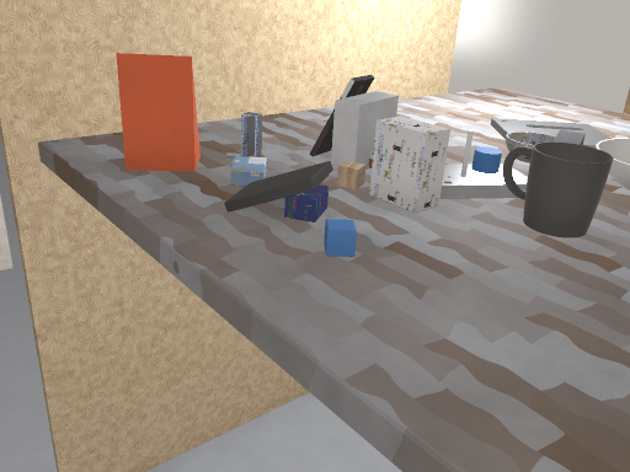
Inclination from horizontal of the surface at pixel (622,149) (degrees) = 57
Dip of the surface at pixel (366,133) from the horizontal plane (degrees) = 90
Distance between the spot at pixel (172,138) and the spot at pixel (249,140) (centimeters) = 9.8
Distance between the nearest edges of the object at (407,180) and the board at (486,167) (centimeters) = 1.6
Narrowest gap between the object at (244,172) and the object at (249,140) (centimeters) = 2.1
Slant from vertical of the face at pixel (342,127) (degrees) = 0
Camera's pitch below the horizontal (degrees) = 24
